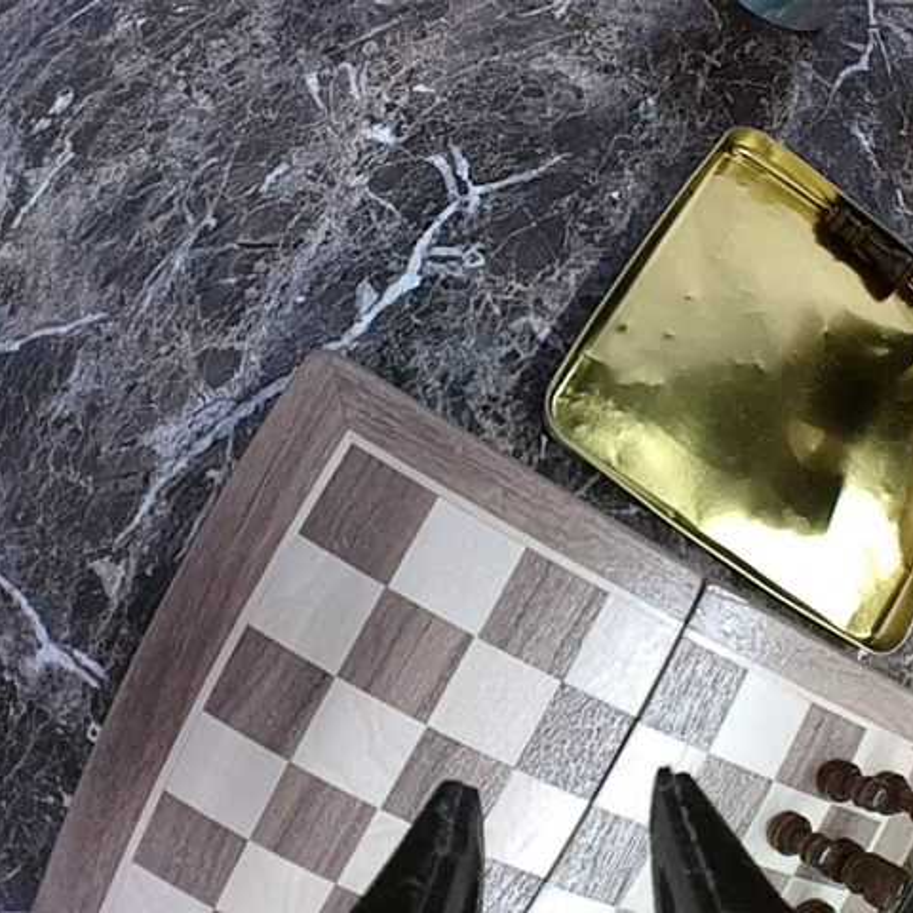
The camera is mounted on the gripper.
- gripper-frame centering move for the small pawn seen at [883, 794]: 4.2 in right and 3.4 in down
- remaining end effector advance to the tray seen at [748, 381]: 7.0 in
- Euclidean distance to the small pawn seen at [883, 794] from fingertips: 5.8 in
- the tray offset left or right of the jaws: 2.9 in right
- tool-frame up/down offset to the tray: 0.6 in up
